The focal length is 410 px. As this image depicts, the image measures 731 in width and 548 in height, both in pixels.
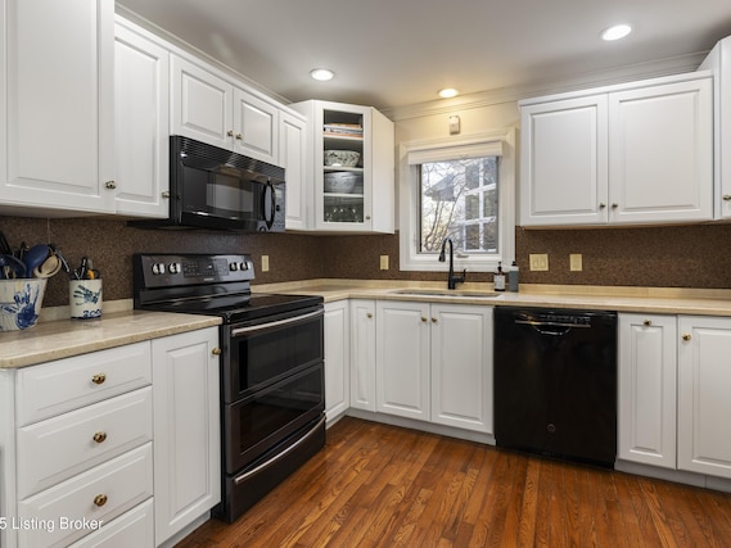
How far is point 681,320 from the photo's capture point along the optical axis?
2.01m

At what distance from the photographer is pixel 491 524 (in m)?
1.77

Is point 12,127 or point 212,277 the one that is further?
point 212,277

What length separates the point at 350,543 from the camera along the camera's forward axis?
167cm

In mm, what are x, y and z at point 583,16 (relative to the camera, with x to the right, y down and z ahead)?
(1086, -1284, 2048)

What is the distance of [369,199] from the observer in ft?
10.1

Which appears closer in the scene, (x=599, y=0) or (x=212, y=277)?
(x=599, y=0)

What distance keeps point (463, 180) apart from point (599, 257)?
3.70 feet

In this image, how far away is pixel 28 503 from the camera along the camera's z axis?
116 centimetres

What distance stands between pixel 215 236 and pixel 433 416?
5.82 ft

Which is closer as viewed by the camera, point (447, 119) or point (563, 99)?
point (563, 99)

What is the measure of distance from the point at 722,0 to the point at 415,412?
266 centimetres

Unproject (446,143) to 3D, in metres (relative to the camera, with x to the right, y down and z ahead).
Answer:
(0.61, -1.00, 3.14)

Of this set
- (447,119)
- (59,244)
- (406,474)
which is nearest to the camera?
(59,244)

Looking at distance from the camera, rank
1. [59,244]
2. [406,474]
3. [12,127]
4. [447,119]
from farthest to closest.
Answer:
[447,119], [406,474], [59,244], [12,127]

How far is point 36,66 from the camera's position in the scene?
4.54 feet

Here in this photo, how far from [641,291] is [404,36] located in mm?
2105

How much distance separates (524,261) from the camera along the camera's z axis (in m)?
2.93

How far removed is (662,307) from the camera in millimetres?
2027

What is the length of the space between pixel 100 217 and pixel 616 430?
9.03 ft

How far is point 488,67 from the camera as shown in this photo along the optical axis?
8.63ft

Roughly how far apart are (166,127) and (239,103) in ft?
1.73

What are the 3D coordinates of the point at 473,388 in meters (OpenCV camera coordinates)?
(0.65, 0.69, 2.49)
